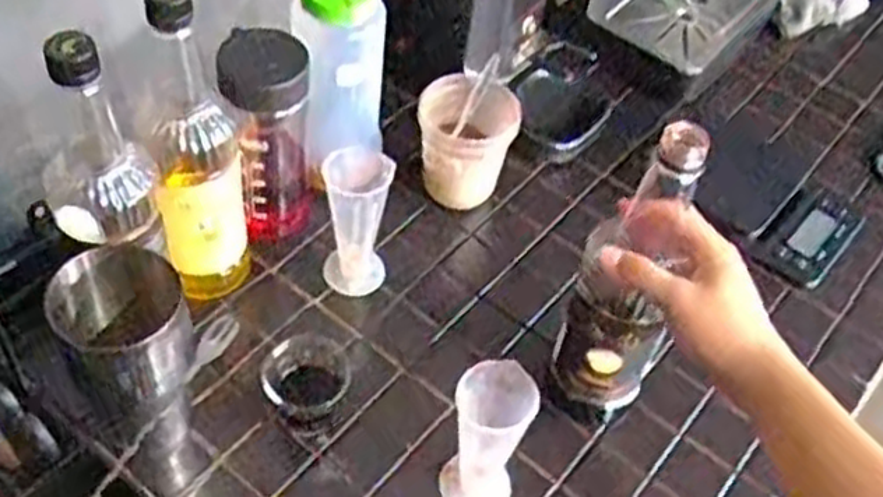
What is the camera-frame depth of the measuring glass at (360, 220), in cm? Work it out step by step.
Edge pixels: (360, 145), (345, 296)
Physical size across the line of sight ≈ 12.7 cm
Size in the image = √((360 - 345)² + (296 - 145)²) = 152 px
Focal length ≈ 940 px
Distance from the camera = focal length · physical size / size in the image = 940 · 12.7 / 152 = 78.5 cm
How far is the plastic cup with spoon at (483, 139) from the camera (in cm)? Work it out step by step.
Edge pixels: (466, 72), (466, 210)
Physical size across the line of sight ≈ 12.6 cm
Size in the image = 210 - 72 = 138 px
Distance from the camera = focal length · physical size / size in the image = 940 · 12.6 / 138 = 85.8 cm
